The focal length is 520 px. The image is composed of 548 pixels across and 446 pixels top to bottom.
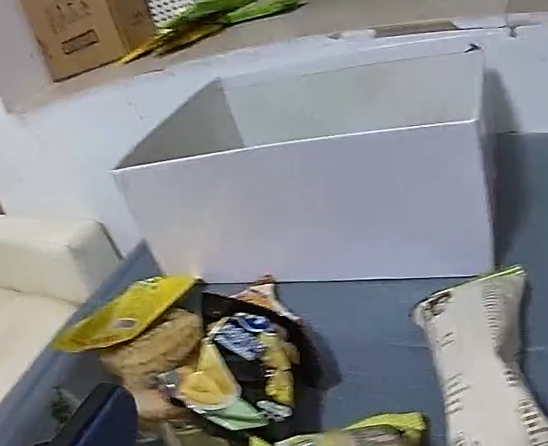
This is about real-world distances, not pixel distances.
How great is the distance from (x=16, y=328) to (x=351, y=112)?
0.855m

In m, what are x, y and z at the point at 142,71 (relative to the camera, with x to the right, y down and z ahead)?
(-0.196, -0.219, 0.718)

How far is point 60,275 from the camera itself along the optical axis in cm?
98.3

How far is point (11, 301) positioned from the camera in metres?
1.102

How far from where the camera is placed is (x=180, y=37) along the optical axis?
2.502ft

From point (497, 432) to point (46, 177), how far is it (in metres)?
0.995

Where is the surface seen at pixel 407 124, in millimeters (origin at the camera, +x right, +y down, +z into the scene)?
(133, -100, 503)

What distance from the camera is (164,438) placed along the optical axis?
0.312m

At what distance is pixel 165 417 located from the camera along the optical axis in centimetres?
31.1

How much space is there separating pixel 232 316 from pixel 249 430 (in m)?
0.075

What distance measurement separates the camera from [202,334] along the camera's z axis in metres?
0.336

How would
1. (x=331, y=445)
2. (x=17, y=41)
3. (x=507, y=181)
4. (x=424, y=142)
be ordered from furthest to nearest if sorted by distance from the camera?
(x=17, y=41) → (x=507, y=181) → (x=424, y=142) → (x=331, y=445)

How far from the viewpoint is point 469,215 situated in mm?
317

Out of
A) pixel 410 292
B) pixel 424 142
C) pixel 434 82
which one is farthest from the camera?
pixel 434 82

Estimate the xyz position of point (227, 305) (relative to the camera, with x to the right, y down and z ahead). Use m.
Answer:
(-0.030, 0.052, 0.326)

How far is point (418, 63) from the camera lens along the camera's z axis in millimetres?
467

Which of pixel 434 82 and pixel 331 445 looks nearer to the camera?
pixel 331 445

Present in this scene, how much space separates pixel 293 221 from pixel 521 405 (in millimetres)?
221

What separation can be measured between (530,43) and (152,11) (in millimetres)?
726

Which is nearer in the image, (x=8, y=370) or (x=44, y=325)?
(x=8, y=370)

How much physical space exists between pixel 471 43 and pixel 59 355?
1.548 feet

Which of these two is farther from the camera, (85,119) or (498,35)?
(85,119)

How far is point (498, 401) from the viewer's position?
18.4 cm
